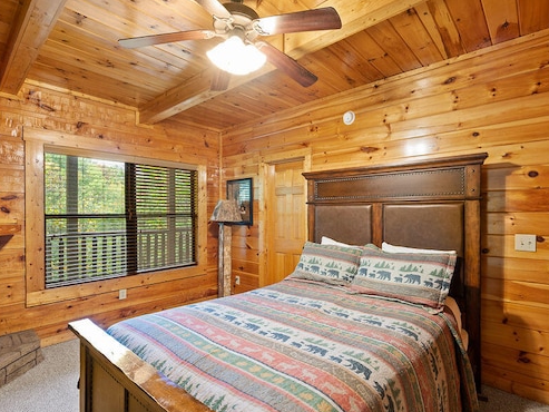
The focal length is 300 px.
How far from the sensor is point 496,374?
2.16 meters

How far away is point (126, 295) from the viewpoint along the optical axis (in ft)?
12.0

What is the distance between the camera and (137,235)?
3838mm

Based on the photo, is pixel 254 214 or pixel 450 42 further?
pixel 254 214

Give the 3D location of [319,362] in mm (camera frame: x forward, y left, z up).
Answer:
(1199, -184, -637)

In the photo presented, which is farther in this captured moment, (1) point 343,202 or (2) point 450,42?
(1) point 343,202

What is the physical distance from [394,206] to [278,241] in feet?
5.47

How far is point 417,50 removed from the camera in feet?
7.66

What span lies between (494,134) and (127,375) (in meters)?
2.76

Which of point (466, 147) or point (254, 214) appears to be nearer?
point (466, 147)

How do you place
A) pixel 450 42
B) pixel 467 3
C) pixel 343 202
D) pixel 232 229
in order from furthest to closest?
1. pixel 232 229
2. pixel 343 202
3. pixel 450 42
4. pixel 467 3

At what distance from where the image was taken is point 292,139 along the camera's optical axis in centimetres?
366

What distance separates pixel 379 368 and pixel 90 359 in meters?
1.43

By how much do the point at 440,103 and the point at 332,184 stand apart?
118 centimetres

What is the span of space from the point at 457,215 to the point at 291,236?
1916 millimetres

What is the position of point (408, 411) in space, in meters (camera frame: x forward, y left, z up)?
(1.16, -0.54, -0.83)

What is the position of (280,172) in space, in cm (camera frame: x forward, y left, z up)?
(390, -9, 43)

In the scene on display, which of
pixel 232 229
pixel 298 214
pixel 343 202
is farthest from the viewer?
pixel 232 229

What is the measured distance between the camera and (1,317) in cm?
294

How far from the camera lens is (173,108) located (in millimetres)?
3252

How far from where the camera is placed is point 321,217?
310cm

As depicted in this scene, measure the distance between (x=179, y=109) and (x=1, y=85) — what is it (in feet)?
4.69

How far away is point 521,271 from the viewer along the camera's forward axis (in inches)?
81.9
